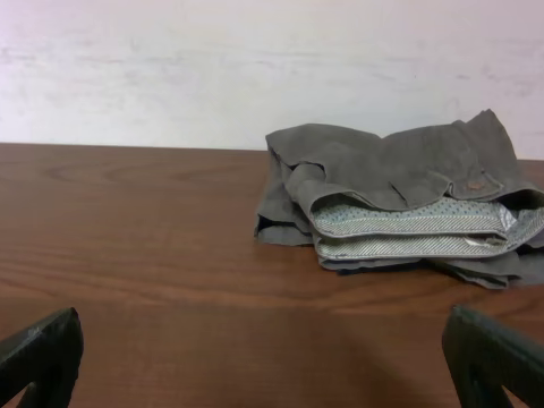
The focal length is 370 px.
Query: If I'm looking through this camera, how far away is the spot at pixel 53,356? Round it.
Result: 8 cm
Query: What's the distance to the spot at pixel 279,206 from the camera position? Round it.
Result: 41 cm
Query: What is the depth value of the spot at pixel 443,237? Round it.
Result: 34 cm
